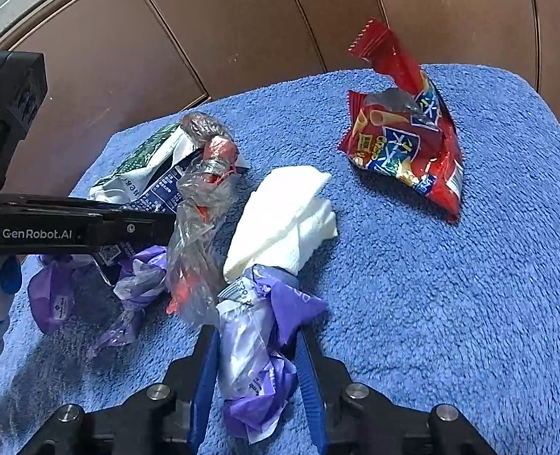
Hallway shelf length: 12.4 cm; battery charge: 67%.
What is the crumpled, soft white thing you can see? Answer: A crumpled tissue
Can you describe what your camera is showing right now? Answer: My gripper is over a blue fabric surface scattered with crumpled wrappers and a white tissue, with another black device reaching in from the left.
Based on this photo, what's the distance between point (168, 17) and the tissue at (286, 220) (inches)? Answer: Roughly 19.8 inches
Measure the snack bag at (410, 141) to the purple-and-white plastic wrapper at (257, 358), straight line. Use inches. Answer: Roughly 4.7 inches
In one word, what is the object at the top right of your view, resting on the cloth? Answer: Wrapper
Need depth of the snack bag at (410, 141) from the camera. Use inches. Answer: Roughly 5.4 inches
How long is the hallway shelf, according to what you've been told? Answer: 12.4 cm
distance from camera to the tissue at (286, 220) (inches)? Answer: Roughly 5.1 inches
